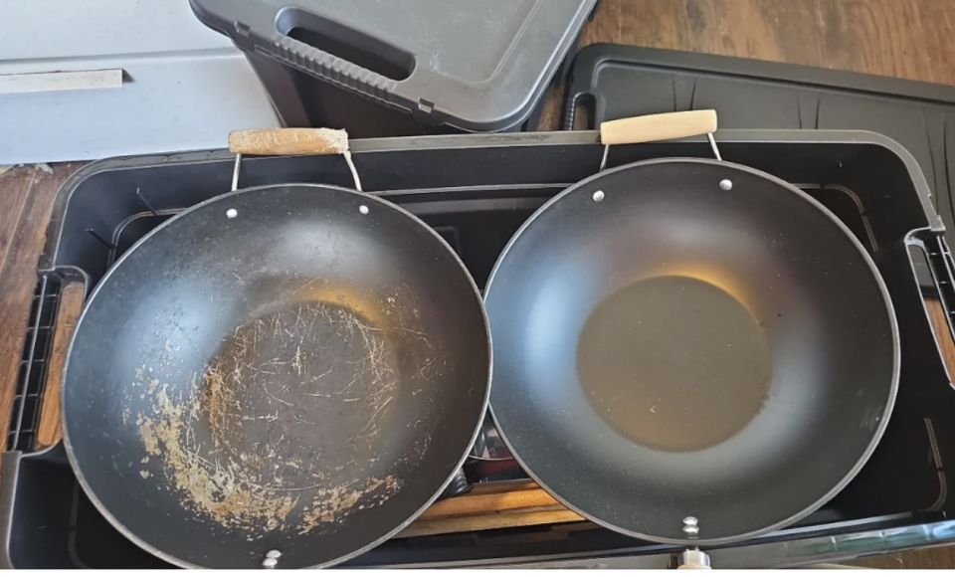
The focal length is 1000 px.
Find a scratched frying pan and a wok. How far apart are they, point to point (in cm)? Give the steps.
Scratched frying pan: pixel (275, 379), depth ≈ 79.3 cm
Wok: pixel (690, 348), depth ≈ 80.6 cm
Offset across the image ≈ 33.2 cm
Depth offset = 80.6 - 79.3 = 1.3 cm
Distance = √(offset across the image² + depth offset²) = √(33.2² + 1.3²) = 33.2 cm
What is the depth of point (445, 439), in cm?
75.0
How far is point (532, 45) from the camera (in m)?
0.775
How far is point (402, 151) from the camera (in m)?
0.761
